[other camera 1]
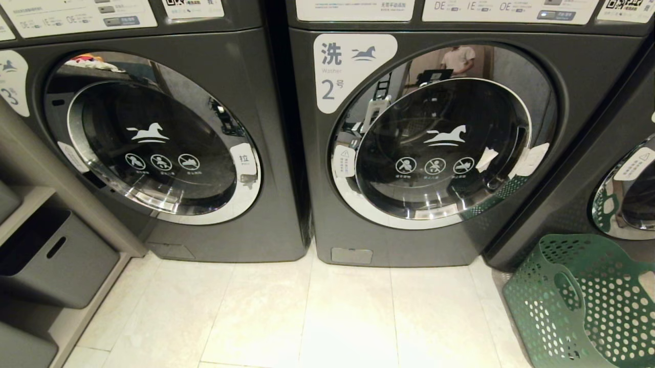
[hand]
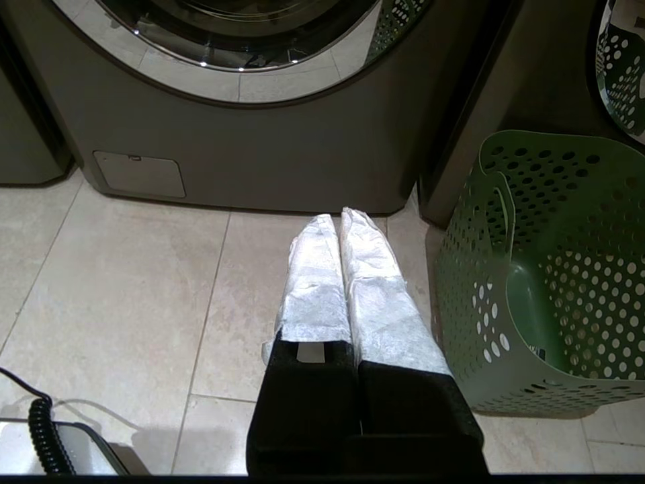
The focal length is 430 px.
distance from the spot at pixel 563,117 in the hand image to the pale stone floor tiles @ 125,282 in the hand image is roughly 31.0 in
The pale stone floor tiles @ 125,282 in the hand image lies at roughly 32.2 in from the camera.
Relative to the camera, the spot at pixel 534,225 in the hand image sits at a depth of 32.9 in.
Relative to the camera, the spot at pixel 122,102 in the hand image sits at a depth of 27.2 in.
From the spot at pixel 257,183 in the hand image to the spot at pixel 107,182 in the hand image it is 12.5 in.
